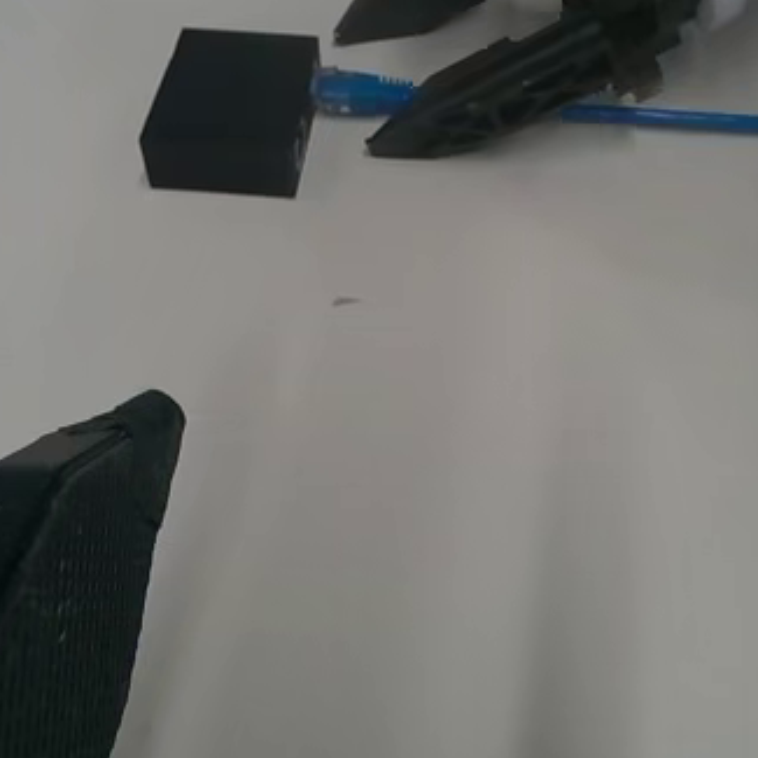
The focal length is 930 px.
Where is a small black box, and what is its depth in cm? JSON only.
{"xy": [234, 103], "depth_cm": 26.4}
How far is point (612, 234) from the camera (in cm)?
25.6
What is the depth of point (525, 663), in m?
0.19
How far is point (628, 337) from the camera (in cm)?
23.6
